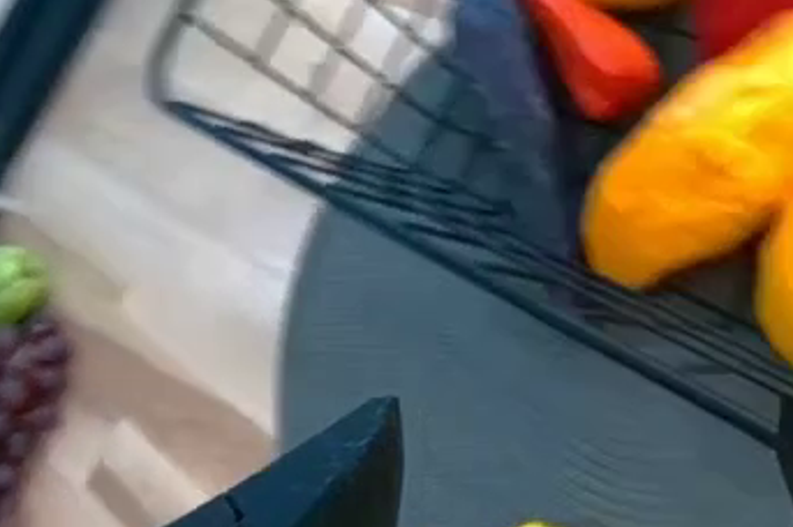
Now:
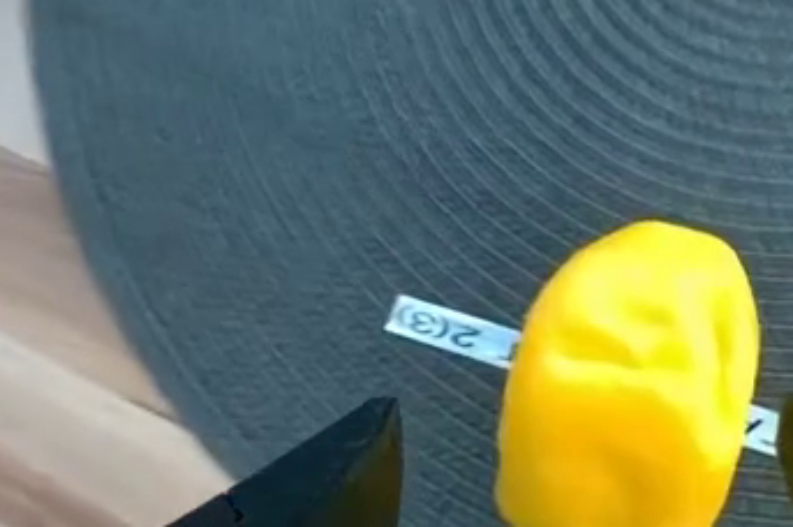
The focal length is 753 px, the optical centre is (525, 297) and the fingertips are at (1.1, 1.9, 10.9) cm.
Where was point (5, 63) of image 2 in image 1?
[261, 378]
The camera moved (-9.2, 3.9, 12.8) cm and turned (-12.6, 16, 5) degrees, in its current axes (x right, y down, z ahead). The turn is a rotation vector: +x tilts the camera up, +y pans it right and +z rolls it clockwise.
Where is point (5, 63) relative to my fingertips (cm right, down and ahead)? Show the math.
Match in image 1: (261, 378)
Lens distortion: small
Corrected for the turn = (261, 378) rotated by (12.6, -16, -5) degrees = (-5, 247)
Shift in y = 247 - 63 = 184 px
Pixels from centre = 247 - 297 = -50 px
Depth = (focal length * move down - pixels from centre * move ahead) / shift = (753 * 3.9 - (-50) * 12.8) / 184 = (2936.7 - (-640)) / 184 = 3576.7 / 184 = 19.4 cm
Right of the camera = (x - centre x) * depth / focal length = (5 - 525) * 19.4 / 753 = -13.4 cm
Down from the camera = (y - centre y) * depth / focal length = (63 - 297) * 19.4 / 753 = -6.0 cm
Offset = (right, down, depth) - fingertips = (-13.4, -6.0, 19.4) - (1.1, 1.9, 10.9) = (-14.5, -7.9, 8.5) cm
Between the fingers? no
